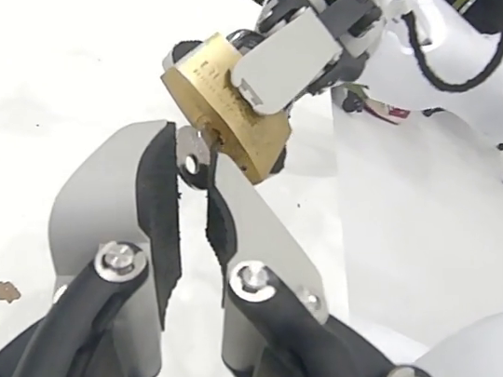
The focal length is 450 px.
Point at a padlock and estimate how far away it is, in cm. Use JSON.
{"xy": [223, 108], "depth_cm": 13.7}
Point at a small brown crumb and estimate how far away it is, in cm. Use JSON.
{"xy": [6, 289], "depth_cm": 23.9}
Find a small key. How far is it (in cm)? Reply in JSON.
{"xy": [198, 154], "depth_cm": 13.0}
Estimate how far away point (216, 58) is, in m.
0.143
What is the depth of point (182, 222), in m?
0.331
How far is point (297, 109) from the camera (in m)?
0.534
